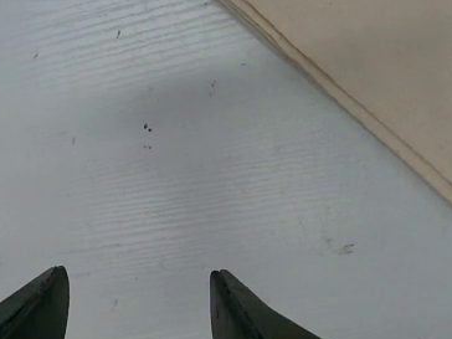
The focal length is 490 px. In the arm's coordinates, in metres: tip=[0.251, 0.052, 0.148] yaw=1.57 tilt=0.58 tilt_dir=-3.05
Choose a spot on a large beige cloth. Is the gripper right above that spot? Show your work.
Large beige cloth: at (422, 21)
Where the gripper would land: (165, 181)
Gap right in the image ≈ 0.128 m
Gap up in the image ≈ 0.085 m
Image right, in the arm's axes = (cos(yaw), sin(yaw)) = (cos(1.57), sin(1.57)) = (0.001, 1.000)
Image up, in the arm's axes = (-sin(yaw), cos(yaw)) = (-1.000, 0.001)
Move = gap right × image right + gap up × image up = 0.128 × (0.001, 1.000) + 0.085 × (-1.000, 0.001) = (-0.085, 0.128) m
Target = tip + move = (0.251, 0.052) + (-0.085, 0.128) = (0.166, 0.180) m
Length of the move = √((-0.085)² + 0.128²) = 0.154 m
Lined up (within 0.02 m)? 0.154 ≥ 0.02, so no
